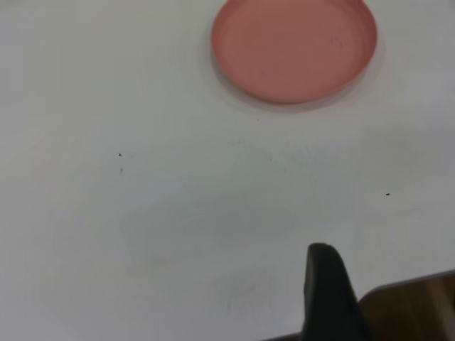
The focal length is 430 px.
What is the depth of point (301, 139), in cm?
48.9
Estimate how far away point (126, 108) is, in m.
0.525
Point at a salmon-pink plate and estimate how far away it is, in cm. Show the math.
Pixel: (288, 51)
Endpoints: (213, 51), (374, 51)
Span in pixels = 374 − 213 = 161 px
Physical span ≈ 19.2 cm
Distance = focal length × physical span / span in pixels = 430 × 19.2 / 161 = 51.3 cm
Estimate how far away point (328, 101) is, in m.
0.508
